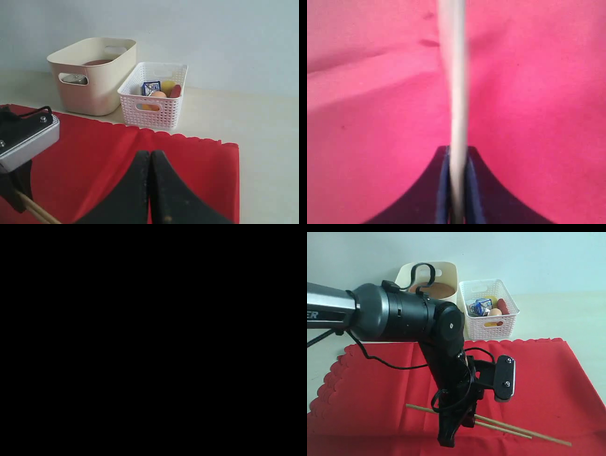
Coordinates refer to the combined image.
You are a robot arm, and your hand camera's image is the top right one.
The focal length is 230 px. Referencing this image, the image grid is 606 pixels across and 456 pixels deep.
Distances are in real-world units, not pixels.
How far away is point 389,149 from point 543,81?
0.392 feet

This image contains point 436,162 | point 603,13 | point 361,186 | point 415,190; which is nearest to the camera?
point 415,190

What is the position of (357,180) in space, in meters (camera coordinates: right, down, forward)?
(-0.073, 0.059, 0.172)

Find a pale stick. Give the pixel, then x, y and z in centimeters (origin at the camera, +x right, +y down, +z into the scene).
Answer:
(458, 93), at (0.2, -0.6, 16.1)

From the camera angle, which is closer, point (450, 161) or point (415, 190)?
point (415, 190)

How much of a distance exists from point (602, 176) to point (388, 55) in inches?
6.90

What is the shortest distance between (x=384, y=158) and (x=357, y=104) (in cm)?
4.3

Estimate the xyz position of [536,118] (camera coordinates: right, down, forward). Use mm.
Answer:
(57, 12, 163)

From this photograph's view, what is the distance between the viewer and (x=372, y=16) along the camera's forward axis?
15.5 cm

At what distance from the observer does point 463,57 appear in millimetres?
158

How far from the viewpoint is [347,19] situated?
15.5cm

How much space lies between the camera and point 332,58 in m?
0.159

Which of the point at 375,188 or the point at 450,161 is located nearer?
the point at 450,161

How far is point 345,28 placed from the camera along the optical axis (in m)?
0.156

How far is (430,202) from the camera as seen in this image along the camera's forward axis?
6.8cm

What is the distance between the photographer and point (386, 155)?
169mm

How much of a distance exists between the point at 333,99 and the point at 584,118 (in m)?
0.176

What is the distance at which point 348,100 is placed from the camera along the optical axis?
6.43 inches
